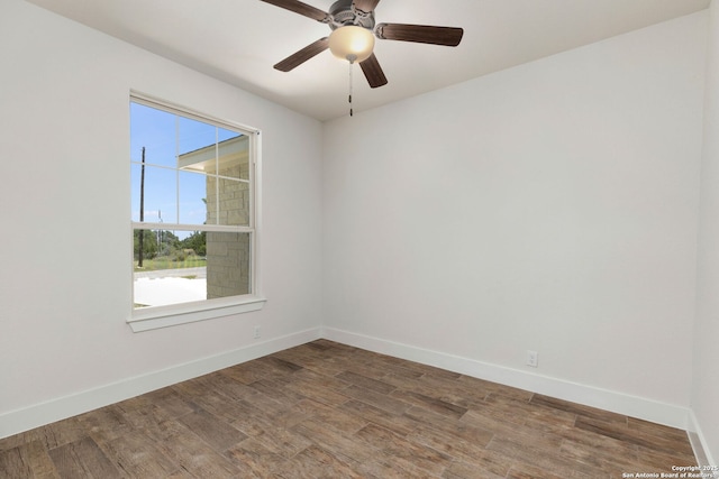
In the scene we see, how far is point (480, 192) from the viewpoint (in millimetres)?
3021

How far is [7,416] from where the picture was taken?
2.04m

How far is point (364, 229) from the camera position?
384 centimetres

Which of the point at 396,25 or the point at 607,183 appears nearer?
the point at 396,25

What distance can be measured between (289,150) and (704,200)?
3.48m

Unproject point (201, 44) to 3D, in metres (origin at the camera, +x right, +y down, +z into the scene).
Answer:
(-1.19, -1.48, 2.55)

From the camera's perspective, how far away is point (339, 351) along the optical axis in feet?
12.2

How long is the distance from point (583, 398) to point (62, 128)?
4151mm

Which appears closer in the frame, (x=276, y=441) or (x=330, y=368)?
(x=276, y=441)

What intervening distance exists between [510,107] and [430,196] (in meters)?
1.02

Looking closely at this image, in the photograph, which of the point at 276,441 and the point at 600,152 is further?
the point at 600,152

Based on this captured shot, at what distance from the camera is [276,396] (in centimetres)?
264

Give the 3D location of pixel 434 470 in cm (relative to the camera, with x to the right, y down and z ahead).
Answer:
(40, 123, 180)

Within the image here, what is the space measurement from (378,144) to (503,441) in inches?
114

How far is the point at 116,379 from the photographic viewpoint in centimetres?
251

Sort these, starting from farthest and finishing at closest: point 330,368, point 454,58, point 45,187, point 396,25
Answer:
point 330,368 > point 454,58 > point 45,187 > point 396,25

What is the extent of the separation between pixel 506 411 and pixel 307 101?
336 cm

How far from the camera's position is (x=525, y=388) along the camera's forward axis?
9.04ft

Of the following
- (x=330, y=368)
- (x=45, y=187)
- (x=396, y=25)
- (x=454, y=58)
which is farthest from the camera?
(x=330, y=368)

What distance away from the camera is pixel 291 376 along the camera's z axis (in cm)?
303

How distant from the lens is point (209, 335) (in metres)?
3.11

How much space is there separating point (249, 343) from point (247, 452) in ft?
5.14

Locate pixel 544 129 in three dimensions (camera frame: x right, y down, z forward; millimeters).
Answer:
(1477, -880, 2697)
